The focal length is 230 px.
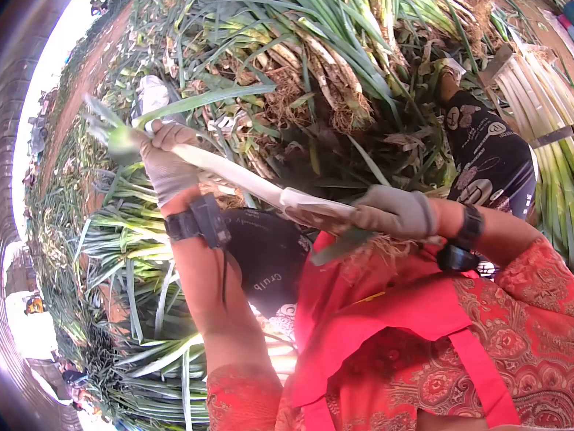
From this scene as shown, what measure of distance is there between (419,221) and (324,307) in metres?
0.23

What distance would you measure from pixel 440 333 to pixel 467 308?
0.188ft

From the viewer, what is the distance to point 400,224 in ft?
0.77

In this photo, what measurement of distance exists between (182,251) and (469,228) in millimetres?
383

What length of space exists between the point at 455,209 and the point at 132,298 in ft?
3.17

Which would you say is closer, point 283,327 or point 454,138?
point 283,327

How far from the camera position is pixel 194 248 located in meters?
0.29

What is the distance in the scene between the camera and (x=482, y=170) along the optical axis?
12.16 inches

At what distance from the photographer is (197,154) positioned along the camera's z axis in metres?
0.28

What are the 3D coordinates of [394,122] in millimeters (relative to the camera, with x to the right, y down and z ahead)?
(303, -269, 559)

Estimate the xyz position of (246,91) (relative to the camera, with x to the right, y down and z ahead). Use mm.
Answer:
(-109, -309, 504)

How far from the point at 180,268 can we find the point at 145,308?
751 millimetres

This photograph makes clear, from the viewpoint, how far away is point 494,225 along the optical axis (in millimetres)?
207

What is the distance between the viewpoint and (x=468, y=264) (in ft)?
0.74

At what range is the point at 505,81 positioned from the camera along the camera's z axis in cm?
31.5

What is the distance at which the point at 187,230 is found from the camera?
28.3 cm

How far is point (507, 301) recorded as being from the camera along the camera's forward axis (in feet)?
0.46

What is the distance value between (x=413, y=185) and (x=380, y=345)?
466 mm

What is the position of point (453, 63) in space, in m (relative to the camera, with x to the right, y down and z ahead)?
(0.565, -0.544, 0.493)
